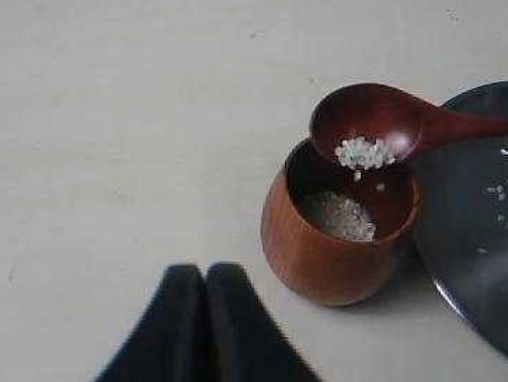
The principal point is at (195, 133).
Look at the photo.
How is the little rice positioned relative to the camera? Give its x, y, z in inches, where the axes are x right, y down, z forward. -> (3.2, 0.4, 13.3)
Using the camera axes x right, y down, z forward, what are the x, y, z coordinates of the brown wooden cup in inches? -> (2.5, 2.2, 12.8)
